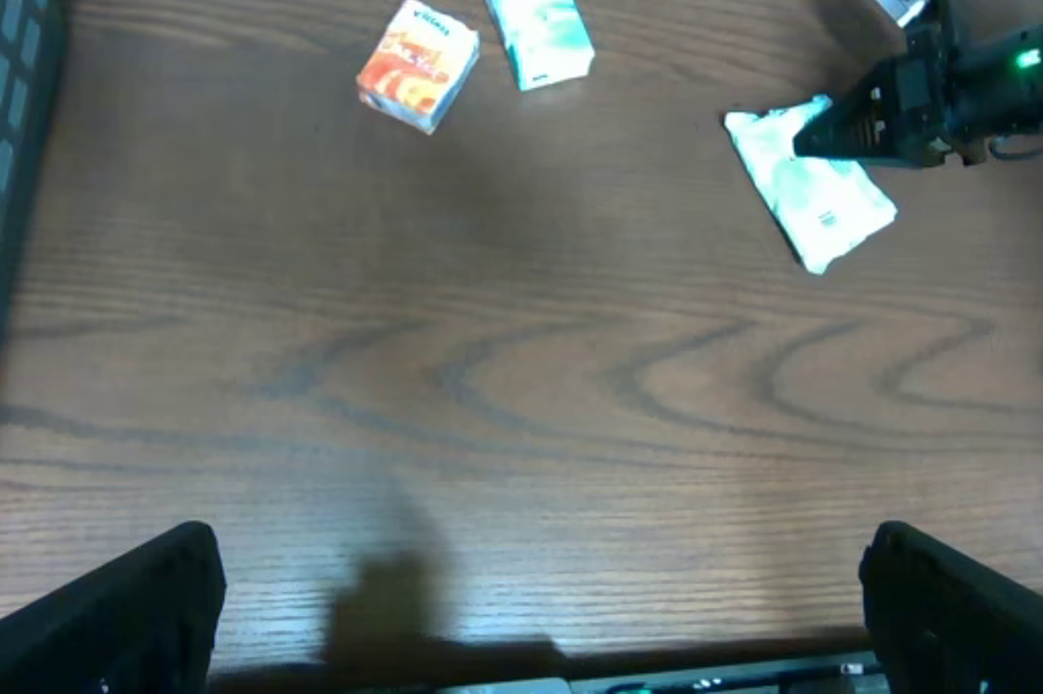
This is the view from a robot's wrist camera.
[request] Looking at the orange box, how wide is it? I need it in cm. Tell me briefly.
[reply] From the image, the width of the orange box is estimated at 5.6 centimeters.
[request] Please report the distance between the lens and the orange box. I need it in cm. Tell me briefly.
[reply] In camera coordinates, the orange box has a depth of 41.8 centimeters.
